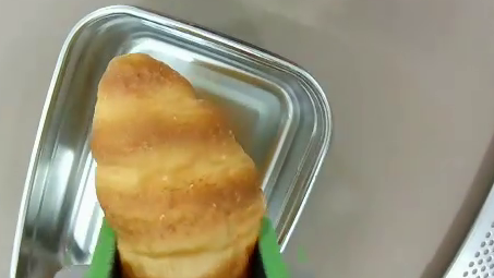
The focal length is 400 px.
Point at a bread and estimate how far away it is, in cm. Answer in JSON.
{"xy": [170, 194], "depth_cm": 11.2}
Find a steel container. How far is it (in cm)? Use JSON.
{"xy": [296, 117], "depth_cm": 21.3}
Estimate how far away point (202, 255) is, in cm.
11.2
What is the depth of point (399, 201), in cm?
21.5
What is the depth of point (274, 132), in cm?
21.6
